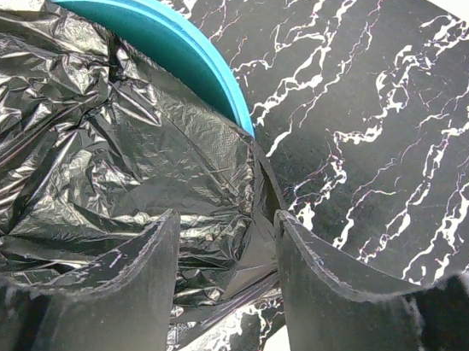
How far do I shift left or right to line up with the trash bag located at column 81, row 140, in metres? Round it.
Probably 0.09m left.
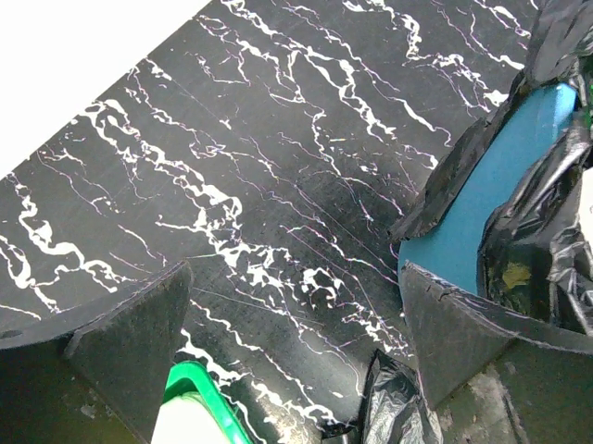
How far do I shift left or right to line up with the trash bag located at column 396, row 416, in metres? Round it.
Probably 0.10m right.
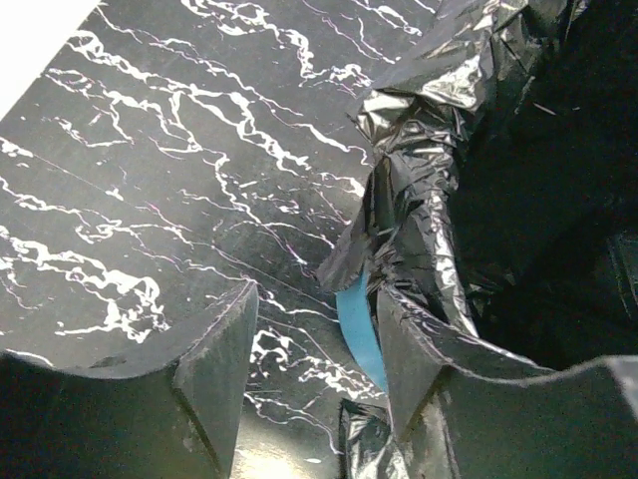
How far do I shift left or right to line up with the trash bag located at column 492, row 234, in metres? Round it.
Probably 0.14m right.
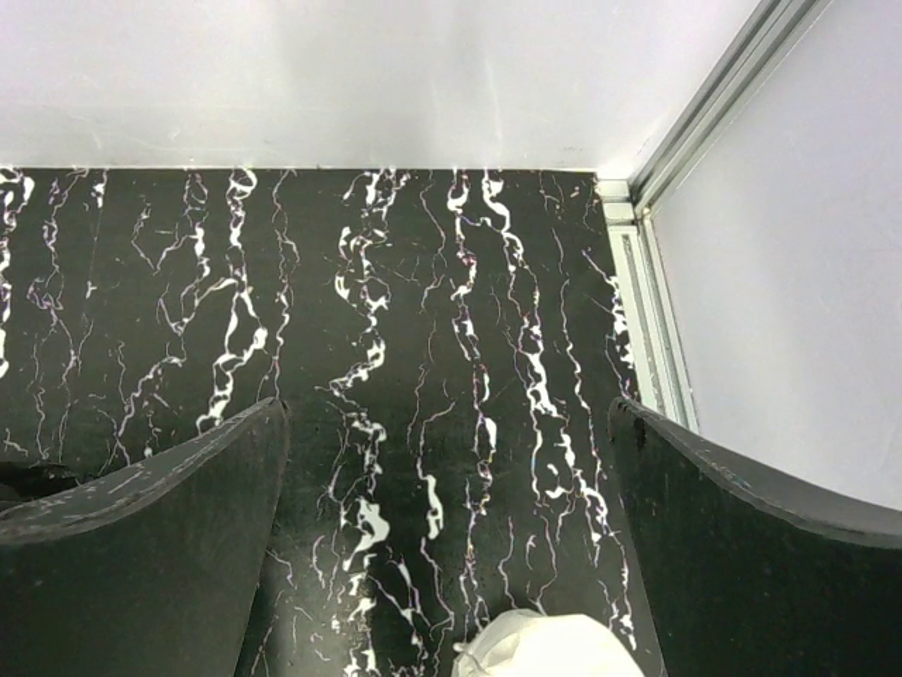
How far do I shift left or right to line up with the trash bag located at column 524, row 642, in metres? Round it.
Probably 0.05m right.
